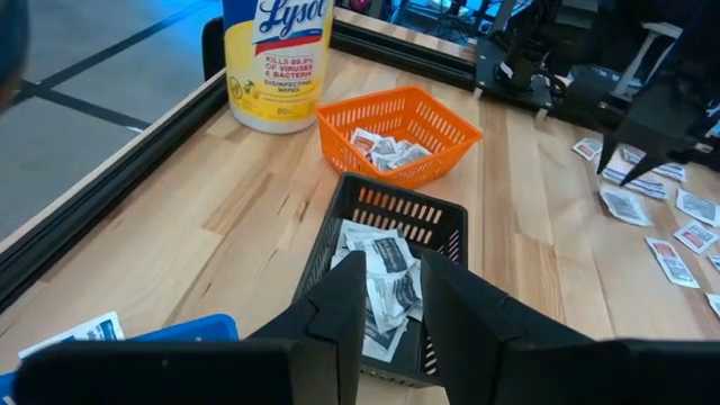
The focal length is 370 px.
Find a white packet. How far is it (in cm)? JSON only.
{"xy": [671, 262], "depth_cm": 40.5}
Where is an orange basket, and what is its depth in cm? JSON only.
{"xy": [401, 113], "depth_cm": 46.1}
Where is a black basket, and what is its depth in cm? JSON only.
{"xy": [371, 203], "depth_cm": 32.9}
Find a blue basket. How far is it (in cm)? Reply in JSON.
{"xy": [214, 327], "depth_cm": 20.0}
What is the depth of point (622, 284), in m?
0.370
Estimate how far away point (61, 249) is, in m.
0.273
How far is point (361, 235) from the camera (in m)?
0.327
